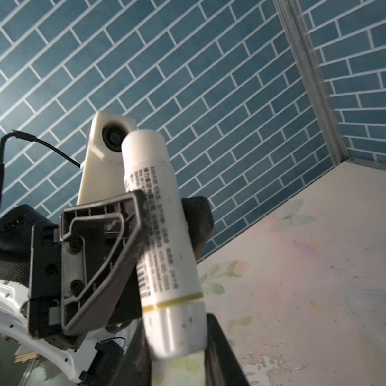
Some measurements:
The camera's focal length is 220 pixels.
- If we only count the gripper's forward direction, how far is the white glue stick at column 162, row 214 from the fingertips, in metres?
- Approx. 0.017m
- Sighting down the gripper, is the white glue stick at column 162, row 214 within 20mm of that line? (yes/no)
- No
